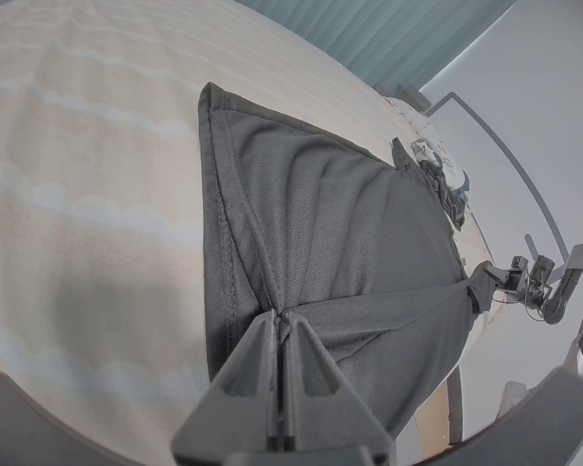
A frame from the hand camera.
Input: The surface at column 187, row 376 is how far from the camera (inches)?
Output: 3.0 inches.
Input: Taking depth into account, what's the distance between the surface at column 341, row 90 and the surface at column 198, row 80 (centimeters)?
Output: 48.7 centimeters.
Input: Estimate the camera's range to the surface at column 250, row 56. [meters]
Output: 0.274 meters.
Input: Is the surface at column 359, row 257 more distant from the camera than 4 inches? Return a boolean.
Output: True
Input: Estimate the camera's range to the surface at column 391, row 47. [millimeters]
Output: 1116 millimeters.
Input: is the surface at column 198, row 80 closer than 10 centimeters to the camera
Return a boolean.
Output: False
